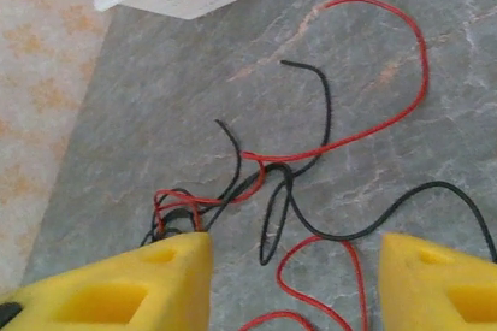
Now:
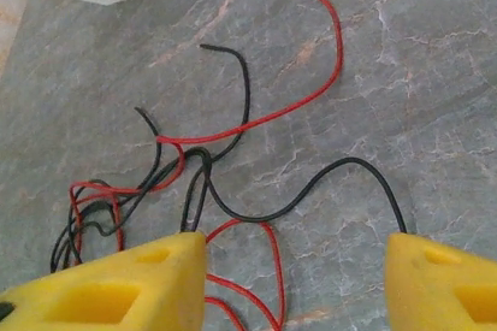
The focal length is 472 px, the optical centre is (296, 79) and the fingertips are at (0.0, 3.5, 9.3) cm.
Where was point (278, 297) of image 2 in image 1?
[360, 318]
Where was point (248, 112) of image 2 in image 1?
[329, 129]
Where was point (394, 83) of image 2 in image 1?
[483, 107]
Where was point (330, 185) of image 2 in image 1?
[415, 208]
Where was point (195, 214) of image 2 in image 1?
[276, 228]
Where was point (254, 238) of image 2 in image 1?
[335, 257]
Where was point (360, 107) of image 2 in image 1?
[447, 130]
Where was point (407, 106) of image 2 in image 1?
out of view
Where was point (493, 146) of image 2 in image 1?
out of view
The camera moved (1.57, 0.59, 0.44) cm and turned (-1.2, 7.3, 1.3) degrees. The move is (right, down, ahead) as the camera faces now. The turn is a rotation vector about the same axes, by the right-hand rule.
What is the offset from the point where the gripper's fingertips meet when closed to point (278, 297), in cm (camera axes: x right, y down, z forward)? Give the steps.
In image 1: (360, 318)
Lens distortion: small
Corrected for the turn = (360, 318) rotated by (1.2, -7.3, -1.3) degrees = (304, 303)
Parallax in x = 304 − 278 = 26 px
Pixels from centre = 304 − 296 = 8 px
Depth = (focal length × move right − pixels from centre × move ahead) / parallax = (472 × 1.57 − 8 × 0.44) / 26 = (741.04 − 3.52) / 26 = 737.52 / 26 = 28.4 cm
Right of the camera ≈ -1.0 cm
Down from the camera ≈ 13.2 cm
Offset = (right, down, depth) − fingertips = (-1.0, 13.2, 28.4) − (0.0, 3.5, 9.3) = (-1.0, 9.7, 19.1) cm
Would closing now pinch that exact spot? no
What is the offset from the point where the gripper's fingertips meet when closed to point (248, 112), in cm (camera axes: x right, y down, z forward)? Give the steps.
In image 1: (329, 129)
Lens distortion: small
Corrected for the turn = (329, 129) rotated by (1.2, -7.3, -1.3) degrees = (270, 119)
Parallax in x = 270 − 248 = 22 px
Pixels from centre = 270 − 296 = -26 px
Depth = (focal length × move right − pixels from centre × move ahead) / parallax = (472 × 1.57 − (-26) × 0.44) / 22 = (741.04 − (-11.44)) / 22 = 752.48 / 22 = 34.2 cm
Right of the camera = (x − centre x) × depth / focal length = (248 − 296) × 34.2 / 472 = -3.5 cm
Down from the camera = (y − centre y) × depth / focal length = (112 − 79) × 34.2 / 472 = 2.4 cm
Offset = (right, down, depth) − fingertips = (-3.5, 2.4, 34.2) − (0.0, 3.5, 9.3) = (-3.5, -1.1, 24.9) cm
Would closing now pinch that exact spot? no
